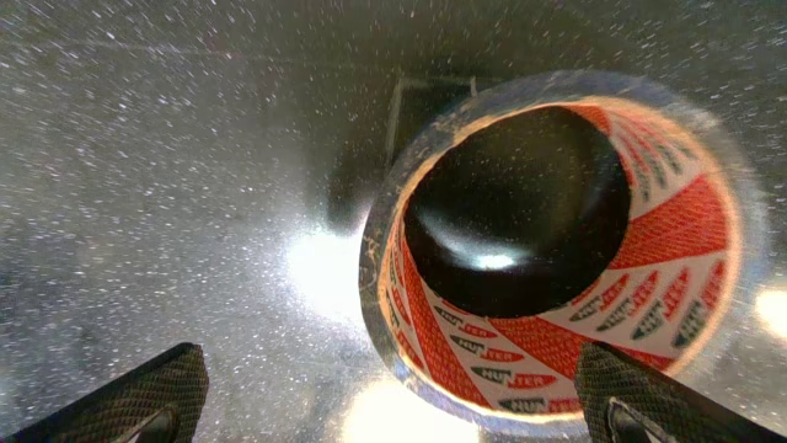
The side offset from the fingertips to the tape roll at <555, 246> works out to 6 cm right.
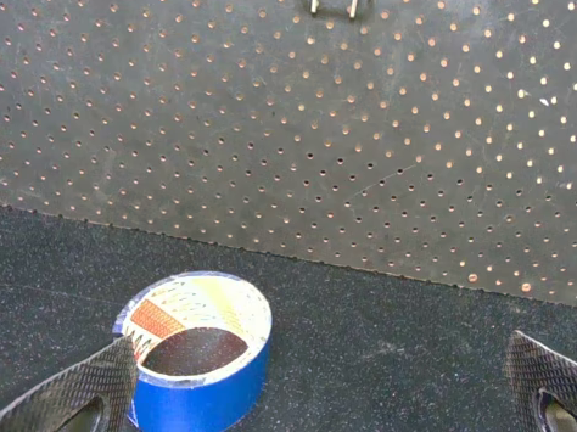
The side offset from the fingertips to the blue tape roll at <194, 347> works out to 9 cm left.
